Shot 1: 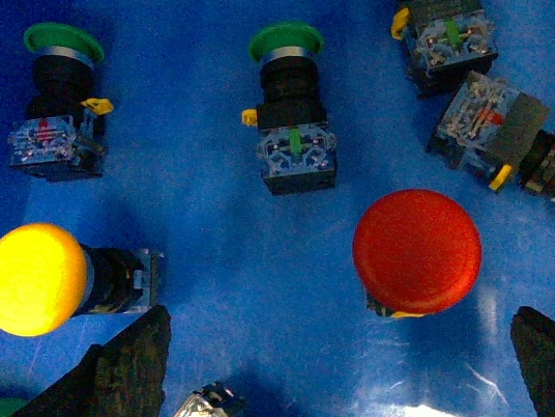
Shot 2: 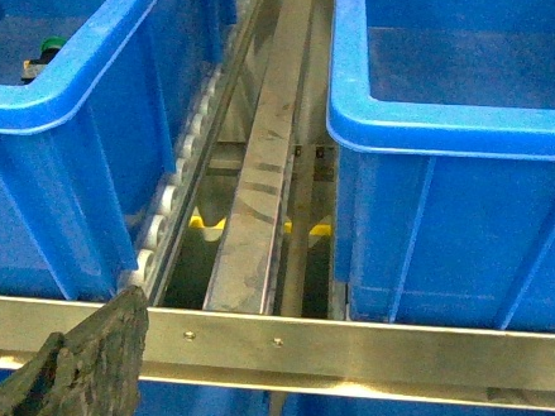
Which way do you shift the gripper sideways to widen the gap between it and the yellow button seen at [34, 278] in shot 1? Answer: right
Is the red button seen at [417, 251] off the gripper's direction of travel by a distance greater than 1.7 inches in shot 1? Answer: No
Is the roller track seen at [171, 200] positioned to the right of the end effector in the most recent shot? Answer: No
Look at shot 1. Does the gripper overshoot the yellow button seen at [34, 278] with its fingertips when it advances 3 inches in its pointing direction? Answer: Yes
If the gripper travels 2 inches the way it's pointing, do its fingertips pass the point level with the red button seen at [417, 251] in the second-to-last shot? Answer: Yes
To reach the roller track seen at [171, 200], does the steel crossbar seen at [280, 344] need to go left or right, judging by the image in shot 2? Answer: left
